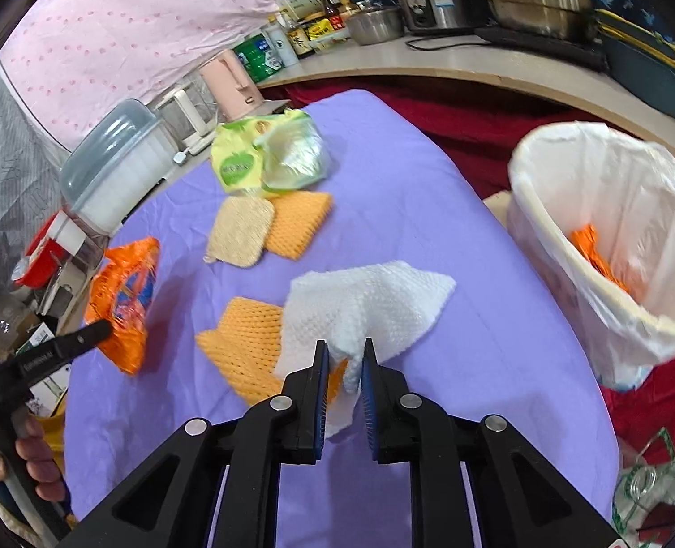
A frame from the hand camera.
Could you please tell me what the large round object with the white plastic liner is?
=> It is a waste bin.
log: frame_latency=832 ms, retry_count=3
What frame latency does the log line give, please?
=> 832 ms
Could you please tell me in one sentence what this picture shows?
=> A black gripper is pinching white and orange cloths on a purple-covered table, with a bin and kitchen items around it.
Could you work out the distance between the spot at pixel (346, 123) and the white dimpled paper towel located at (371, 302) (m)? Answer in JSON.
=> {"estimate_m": 0.332}
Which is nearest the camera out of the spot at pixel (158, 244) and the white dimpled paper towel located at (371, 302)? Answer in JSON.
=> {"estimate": "white dimpled paper towel located at (371, 302)"}
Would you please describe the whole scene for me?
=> The photo looks over a table with a purple cover, where a black two-jawed gripper is at a white textured cloth and an orange one. More cloths and a green and yellow packet lie further back, and another black gripper at the left is by a crumpled orange packet. A lined bin stands on the right, and a counter with bottles, pots and appliances runs along the back.
